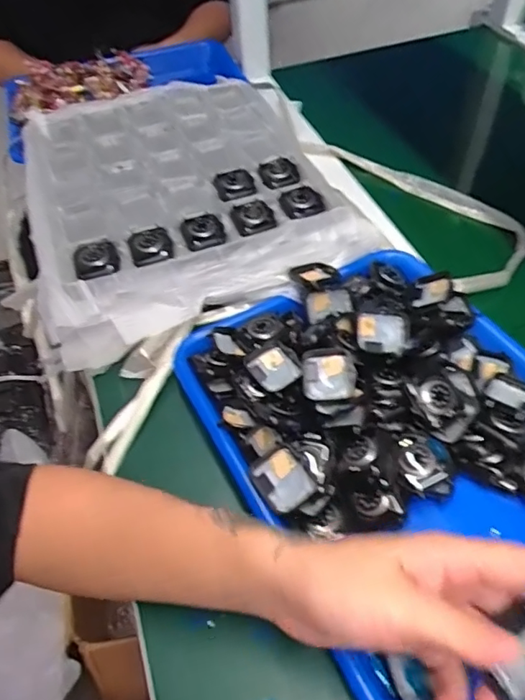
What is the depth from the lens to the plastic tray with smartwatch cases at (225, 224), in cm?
58.8
